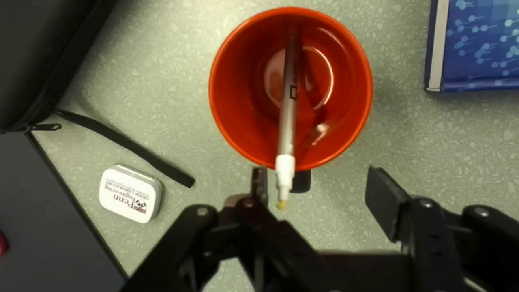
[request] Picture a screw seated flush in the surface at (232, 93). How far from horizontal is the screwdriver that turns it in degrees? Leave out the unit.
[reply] 8
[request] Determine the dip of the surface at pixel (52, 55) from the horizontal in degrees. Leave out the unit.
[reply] 65
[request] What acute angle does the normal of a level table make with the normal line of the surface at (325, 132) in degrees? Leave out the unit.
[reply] 84
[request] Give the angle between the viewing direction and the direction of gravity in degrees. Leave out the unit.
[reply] 21
